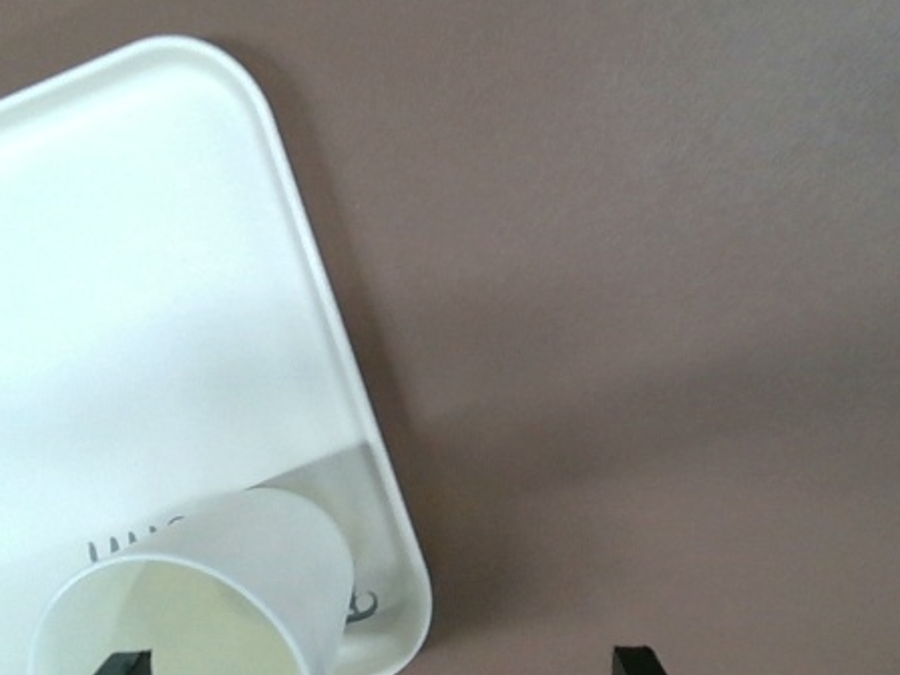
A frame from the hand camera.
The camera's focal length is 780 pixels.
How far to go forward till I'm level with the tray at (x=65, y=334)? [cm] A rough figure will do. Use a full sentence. Counting only the direction the gripper points, the tray at (x=65, y=334) is ahead of the jaw tips by 11 cm.
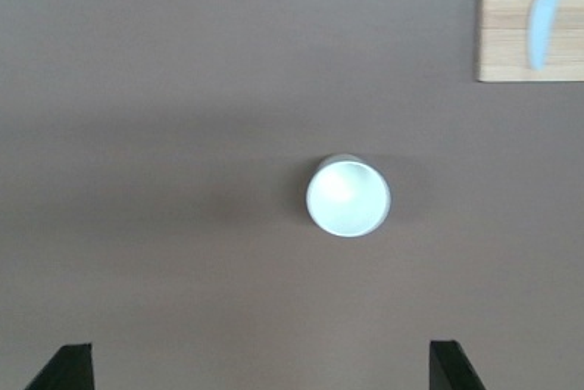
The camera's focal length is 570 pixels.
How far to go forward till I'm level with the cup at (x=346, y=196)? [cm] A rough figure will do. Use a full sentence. Counting only the direction the gripper points, the cup at (x=346, y=196) is ahead of the jaw tips by 39 cm.
